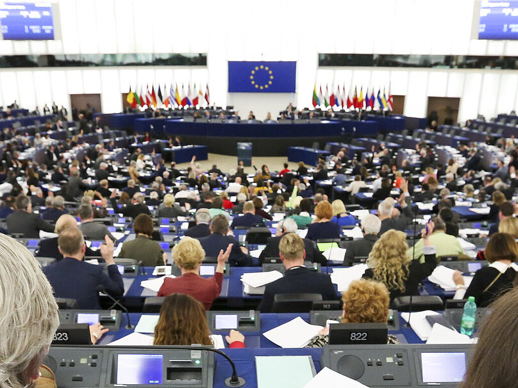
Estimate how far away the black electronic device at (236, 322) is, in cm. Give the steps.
Endpoints: (207, 322), (260, 321)
Physical size ≈ 36.6 cm
Size in the image = sqrt((260 - 207)^2 + (322 - 321)^2) = 53 px
Focal length ≈ 530 px
Distance = focal length * physical size / size in the image = 530 * 36.6 / 53 = 366.0 cm
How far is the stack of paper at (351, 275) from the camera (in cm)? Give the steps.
Endpoints: (330, 273), (367, 267)
Physical size ≈ 36.4 cm
Size in the image = sqrt((367 - 330)^2 + (273 - 267)^2) = 37 px
Distance = focal length * physical size / size in the image = 530 * 36.4 / 37 = 521.4 cm
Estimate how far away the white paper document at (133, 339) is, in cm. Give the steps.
Endpoints: (106, 344), (153, 344)
Physical size ≈ 30.6 cm
Size in the image = 153 - 106 = 47 px
Distance = focal length * physical size / size in the image = 530 * 30.6 / 47 = 345.1 cm
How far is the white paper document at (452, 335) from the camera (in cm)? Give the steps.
Endpoints: (425, 340), (474, 340)
Physical size ≈ 31.7 cm
Size in the image = 474 - 425 = 49 px
Distance = focal length * physical size / size in the image = 530 * 31.7 / 49 = 342.9 cm
